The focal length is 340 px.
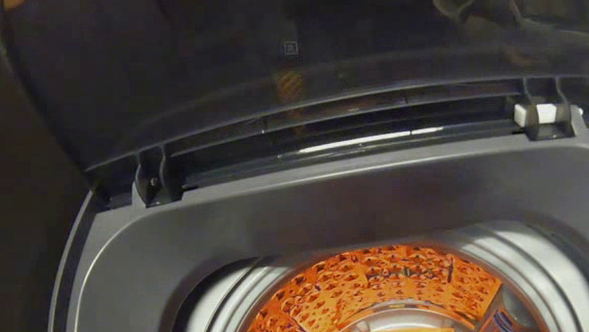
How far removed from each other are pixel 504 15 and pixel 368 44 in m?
0.086

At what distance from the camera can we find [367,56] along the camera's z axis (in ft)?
0.611

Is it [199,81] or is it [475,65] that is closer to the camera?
[475,65]

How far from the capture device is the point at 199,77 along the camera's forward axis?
205 millimetres

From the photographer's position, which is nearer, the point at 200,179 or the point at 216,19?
the point at 216,19

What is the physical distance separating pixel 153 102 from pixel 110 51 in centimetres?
5.8

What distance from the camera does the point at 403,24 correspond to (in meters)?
0.174

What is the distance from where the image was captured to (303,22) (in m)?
0.182

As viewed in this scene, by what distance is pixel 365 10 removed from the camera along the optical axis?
0.174 metres

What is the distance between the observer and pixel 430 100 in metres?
0.189

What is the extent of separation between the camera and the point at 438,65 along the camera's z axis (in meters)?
0.180

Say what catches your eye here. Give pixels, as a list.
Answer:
- drum [359, 285]
- washing machine [339, 203]

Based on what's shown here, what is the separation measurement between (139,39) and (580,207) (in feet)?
1.000

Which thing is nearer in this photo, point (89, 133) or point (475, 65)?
point (475, 65)

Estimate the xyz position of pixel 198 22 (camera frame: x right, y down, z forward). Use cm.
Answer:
(-6.4, -10.3, 18.7)

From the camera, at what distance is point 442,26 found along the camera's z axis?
16.9 centimetres

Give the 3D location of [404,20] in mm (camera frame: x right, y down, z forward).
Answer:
(58, -100, 172)

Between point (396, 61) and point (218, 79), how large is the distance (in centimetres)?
10.9
